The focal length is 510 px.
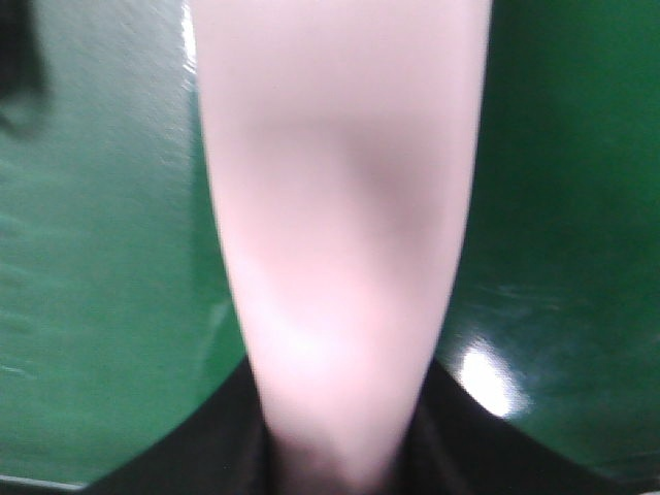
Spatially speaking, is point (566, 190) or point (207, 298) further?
point (207, 298)

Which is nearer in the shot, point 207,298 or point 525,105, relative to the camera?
point 525,105

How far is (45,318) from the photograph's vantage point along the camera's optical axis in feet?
0.640

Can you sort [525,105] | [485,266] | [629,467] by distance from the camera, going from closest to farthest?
[525,105] → [485,266] → [629,467]

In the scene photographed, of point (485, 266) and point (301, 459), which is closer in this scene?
point (301, 459)

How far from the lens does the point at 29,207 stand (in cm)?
18.0

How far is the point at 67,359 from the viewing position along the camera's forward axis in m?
0.201

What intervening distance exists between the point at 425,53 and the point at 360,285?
0.116ft

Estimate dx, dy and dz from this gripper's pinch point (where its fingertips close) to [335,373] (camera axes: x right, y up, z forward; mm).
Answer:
(1, 6, -34)

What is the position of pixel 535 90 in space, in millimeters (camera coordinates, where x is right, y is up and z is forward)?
(63, 43, 158)

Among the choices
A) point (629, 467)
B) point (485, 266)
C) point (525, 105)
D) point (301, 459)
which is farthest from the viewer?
point (629, 467)

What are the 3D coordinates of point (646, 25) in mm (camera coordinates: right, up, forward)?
(92, 60, 150)

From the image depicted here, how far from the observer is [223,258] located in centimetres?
18.5

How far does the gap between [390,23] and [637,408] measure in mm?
195

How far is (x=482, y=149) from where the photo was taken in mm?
164

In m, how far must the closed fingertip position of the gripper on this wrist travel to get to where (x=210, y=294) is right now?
0.082

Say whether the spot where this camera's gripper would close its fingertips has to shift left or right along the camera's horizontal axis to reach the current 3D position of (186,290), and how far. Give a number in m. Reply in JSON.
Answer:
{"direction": "left", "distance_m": 0.054}

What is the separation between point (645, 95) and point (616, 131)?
0.013m

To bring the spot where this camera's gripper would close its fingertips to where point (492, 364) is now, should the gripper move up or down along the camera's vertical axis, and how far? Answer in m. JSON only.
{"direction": "down", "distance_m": 0.021}

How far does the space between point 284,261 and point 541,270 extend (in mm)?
129

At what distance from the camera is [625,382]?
19.4 cm

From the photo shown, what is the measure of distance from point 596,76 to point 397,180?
4.43 inches

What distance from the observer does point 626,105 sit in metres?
0.158

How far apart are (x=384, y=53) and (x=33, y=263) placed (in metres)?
0.169

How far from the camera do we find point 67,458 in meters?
0.217

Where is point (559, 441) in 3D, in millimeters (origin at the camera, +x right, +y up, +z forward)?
(91, -84, 205)

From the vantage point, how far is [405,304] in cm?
8.2
